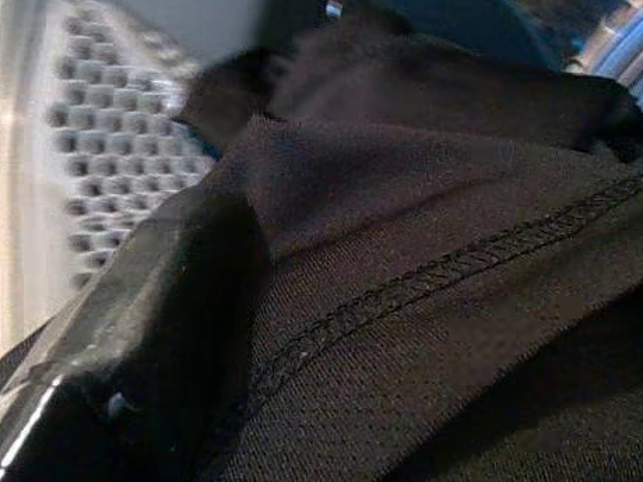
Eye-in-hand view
Measure the straight-line distance from the black stitched garment located at (448, 193) to the point at (414, 382).
3.1 cm.
Let me know the depth of the black stitched garment located at (448, 193).
8.9 cm.
Estimate the extra distance from the camera to the point at (192, 13) compared with the point at (414, 382).
10.7 cm.
Check which of the point at (116, 63) and the point at (404, 208) is farther from the camera.
The point at (116, 63).
Give an estimate of the distance between the point at (461, 418) and the point at (192, 13).
15.7 cm.
What's the depth to the point at (461, 418)?
7.5 cm.
Estimate how far from the lens the point at (610, 208) is.
7.8 cm.
I want to know how far the point at (67, 312) is from the point at (610, 208).
7.2 cm.
